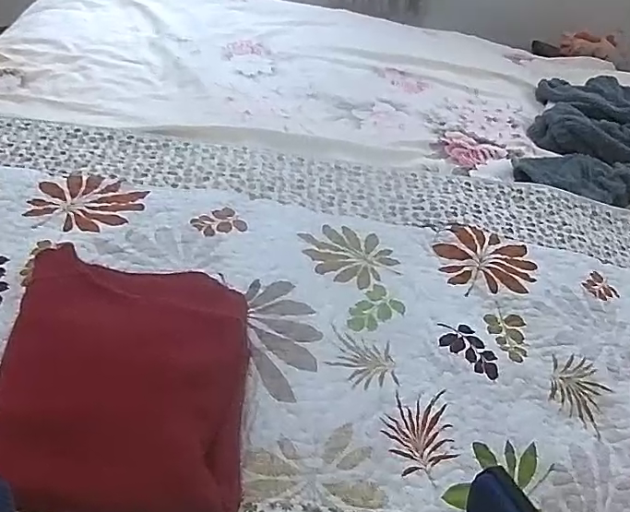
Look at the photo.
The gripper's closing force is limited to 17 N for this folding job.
Question: What is the depth separation between the dark red garment at 123,398 and the surface at 413,98, the farther of the two, in mm? Digits only.
Answer: 782

Question: Which object lies further away from the lens, the surface at 501,204 or the surface at 611,315?
Answer: surface at 501,204

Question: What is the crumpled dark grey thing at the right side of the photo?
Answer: It looks like a bunched-up piece of soft fabric, perhaps a blanket or a garment.

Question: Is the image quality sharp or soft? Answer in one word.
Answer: Soft

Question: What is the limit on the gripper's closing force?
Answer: The gripper's closing force is limited to 17 N.

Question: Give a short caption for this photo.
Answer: Folded red garment on a leaf-patterned quilt

Question: Estimate the camera's range to the surface at 59,396. [mm] Digits only.
Answer: 493

Question: What is the distance between the surface at 604,237 and the dark red garment at 123,398, measured point to point, in mm? Digits only.
Answer: 875

